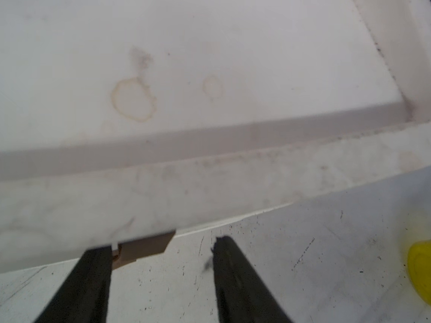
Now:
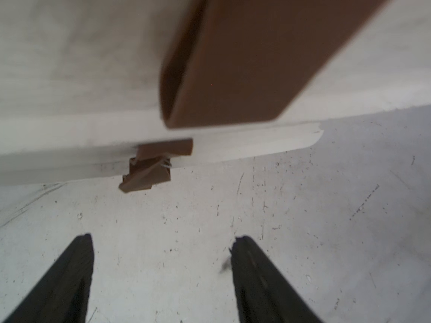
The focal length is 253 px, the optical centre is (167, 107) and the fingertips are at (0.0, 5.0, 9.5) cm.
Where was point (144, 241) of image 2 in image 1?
[123, 302]
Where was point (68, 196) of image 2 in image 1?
[62, 268]
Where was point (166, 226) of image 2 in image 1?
[142, 288]
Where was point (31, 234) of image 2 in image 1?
[32, 303]
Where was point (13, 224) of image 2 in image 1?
[18, 296]
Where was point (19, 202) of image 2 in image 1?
[23, 276]
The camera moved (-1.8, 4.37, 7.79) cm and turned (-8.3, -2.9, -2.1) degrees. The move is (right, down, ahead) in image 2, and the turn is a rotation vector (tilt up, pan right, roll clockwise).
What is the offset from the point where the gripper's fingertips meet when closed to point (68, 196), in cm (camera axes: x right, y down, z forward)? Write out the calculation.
In image 1: (62, 268)
Lens distortion: small, but non-square pixels can throw off triangulation
Depth by eye ~ 20.5 cm
Right of the camera ~ -8.0 cm
Down from the camera ~ 6.8 cm
From the fingertips = (right, down, depth) - fingertips = (-8.0, 6.8, 20.5) - (0.0, 5.0, 9.5) = (-8.0, 1.8, 11.0) cm
Would the fingertips close on that exact spot? no
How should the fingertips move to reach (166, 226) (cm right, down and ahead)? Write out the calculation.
In image 1: (142, 288)
Lens distortion: small
With the camera's turn undone = (142, 288) rotated by (8.3, 2.9, 2.1) degrees = (151, 236)
Parallax in x = 151 - 166 = -15 px
Pixels from centre = 151 - 167 = -16 px
Depth = (focal length * move right - pixels from centre * move ahead) / parallax = (253 * (-1.8) - (-16) * 7.79) / (-15) = (-455.4 - (-124.64)) / (-15) = -330.76 / (-15) = 22.1 cm
Right of the camera ~ 0.0 cm
Down from the camera ~ 9.8 cm
From the fingertips = (right, down, depth) - fingertips = (0.0, 9.8, 22.1) - (0.0, 5.0, 9.5) = (0.0, 4.8, 12.6) cm
Would the fingertips close on that exact spot? no
